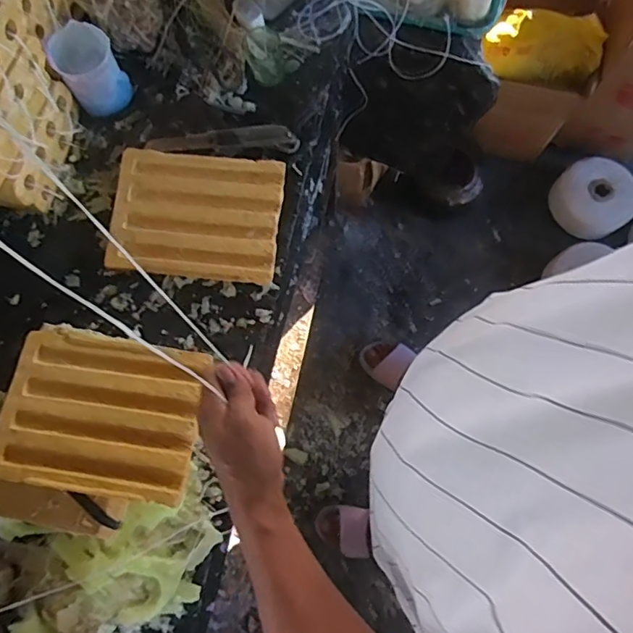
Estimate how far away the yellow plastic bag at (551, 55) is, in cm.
119.0
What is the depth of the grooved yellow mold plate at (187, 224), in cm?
68.6
